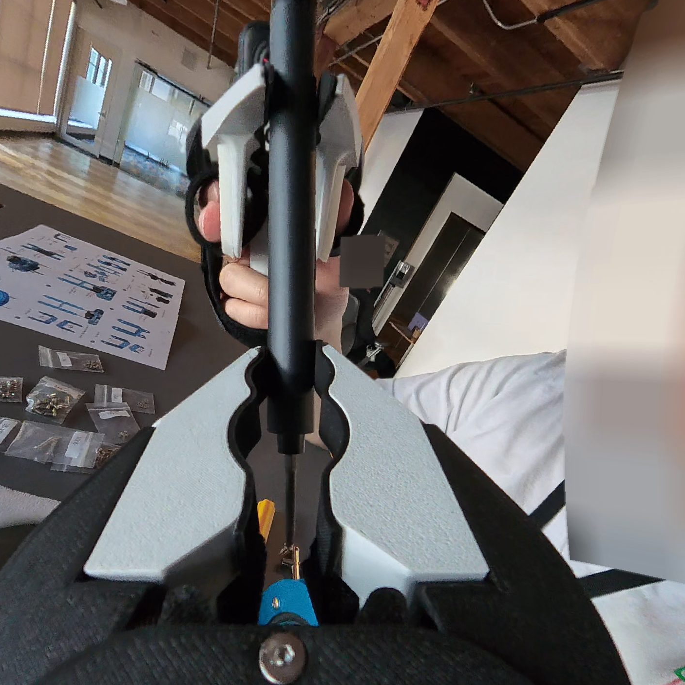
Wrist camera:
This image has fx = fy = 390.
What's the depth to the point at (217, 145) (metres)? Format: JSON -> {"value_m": 0.16}
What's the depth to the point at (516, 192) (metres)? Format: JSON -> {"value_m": 3.43}
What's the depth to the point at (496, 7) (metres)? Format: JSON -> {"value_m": 3.58}
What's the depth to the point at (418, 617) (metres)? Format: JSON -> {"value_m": 0.06}
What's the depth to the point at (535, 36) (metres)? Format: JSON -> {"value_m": 3.86}
